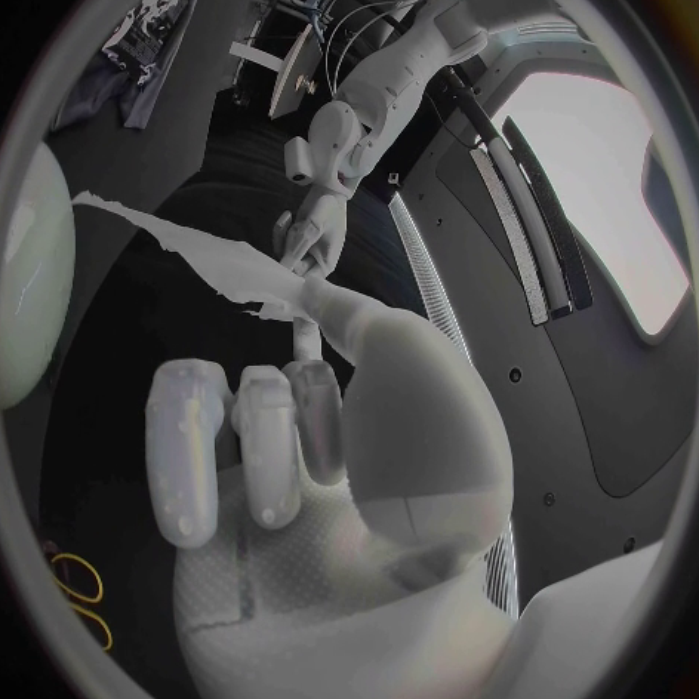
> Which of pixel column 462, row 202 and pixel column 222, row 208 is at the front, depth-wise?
pixel column 222, row 208
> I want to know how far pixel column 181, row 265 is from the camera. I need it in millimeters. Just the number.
552
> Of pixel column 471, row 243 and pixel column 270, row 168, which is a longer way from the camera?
pixel column 471, row 243
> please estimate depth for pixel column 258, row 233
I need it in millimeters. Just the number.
862
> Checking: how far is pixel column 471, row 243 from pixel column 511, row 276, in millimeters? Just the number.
457
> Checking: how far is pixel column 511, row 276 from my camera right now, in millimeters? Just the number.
1119
